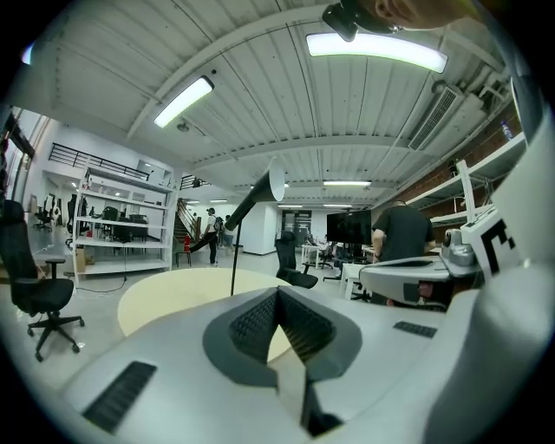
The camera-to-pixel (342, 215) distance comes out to 3.1 m.
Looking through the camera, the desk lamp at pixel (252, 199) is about 0.5 m away.
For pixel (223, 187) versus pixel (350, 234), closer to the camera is pixel (350, 234).
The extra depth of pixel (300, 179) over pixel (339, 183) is 1.2 m.
